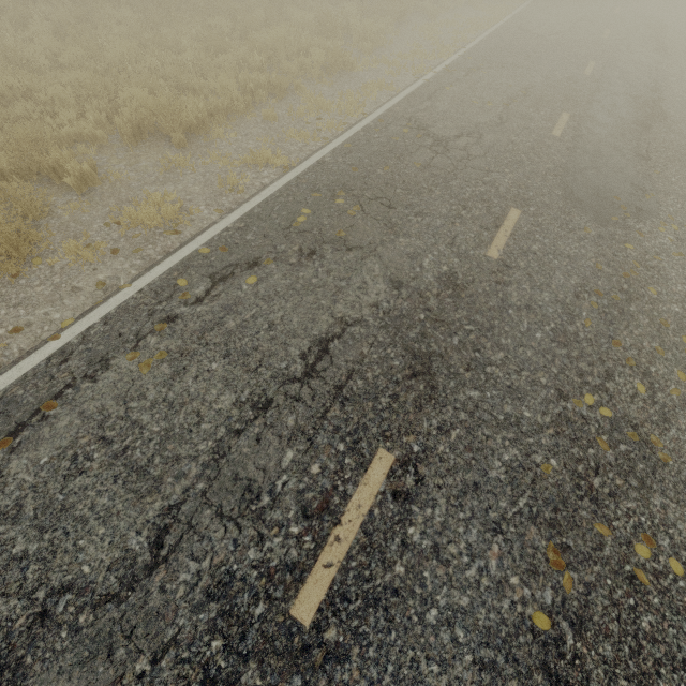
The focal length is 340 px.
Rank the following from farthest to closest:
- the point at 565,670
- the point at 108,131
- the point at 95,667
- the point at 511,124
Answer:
the point at 511,124
the point at 108,131
the point at 565,670
the point at 95,667

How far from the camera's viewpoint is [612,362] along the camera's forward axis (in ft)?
14.3

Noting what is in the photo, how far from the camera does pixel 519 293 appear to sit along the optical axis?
15.8 feet

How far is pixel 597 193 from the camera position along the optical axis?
260 inches

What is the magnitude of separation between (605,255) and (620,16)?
59.8ft

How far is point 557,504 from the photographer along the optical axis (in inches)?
130

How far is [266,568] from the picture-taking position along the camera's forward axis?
2750mm

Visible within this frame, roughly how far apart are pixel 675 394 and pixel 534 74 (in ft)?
33.5

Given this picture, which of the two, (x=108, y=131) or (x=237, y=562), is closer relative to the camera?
(x=237, y=562)

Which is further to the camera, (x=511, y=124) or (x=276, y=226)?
(x=511, y=124)

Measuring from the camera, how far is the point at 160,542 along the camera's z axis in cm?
277

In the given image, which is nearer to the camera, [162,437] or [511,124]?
[162,437]

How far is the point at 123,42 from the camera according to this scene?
7.76 metres

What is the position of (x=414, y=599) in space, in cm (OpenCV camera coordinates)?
(57, 206, 275)

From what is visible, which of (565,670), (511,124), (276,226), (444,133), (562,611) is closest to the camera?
(565,670)

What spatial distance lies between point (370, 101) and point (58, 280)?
25.2ft

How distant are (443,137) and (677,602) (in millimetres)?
7852

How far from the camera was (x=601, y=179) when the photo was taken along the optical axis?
6.92 meters

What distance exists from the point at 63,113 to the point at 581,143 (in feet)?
34.5

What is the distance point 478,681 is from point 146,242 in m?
5.99

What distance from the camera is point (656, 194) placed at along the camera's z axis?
6918 millimetres

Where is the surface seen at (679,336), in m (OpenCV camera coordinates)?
(4.71, -0.10, 4.81)

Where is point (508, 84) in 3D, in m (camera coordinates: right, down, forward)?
(4.48, -7.00, 9.28)
